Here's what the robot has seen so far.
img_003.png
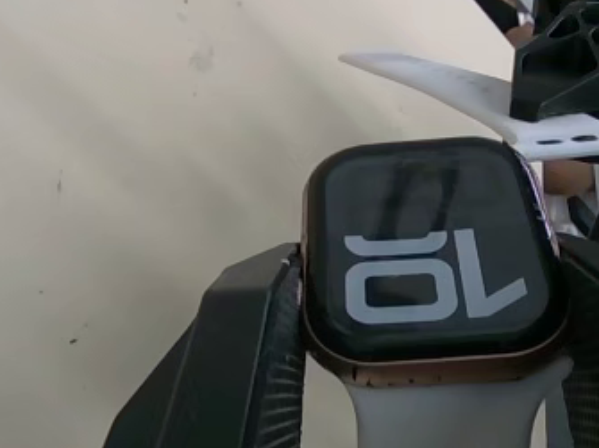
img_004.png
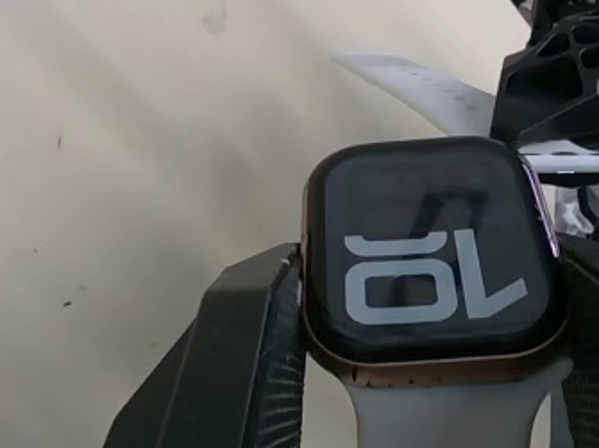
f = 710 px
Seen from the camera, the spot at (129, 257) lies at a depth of 0.182 m.
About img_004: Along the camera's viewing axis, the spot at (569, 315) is 0.086 m out.
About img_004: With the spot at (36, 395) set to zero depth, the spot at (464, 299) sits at -0.062 m.
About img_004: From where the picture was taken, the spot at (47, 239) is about 0.168 m away.
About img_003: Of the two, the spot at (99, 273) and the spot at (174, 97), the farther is the spot at (174, 97).
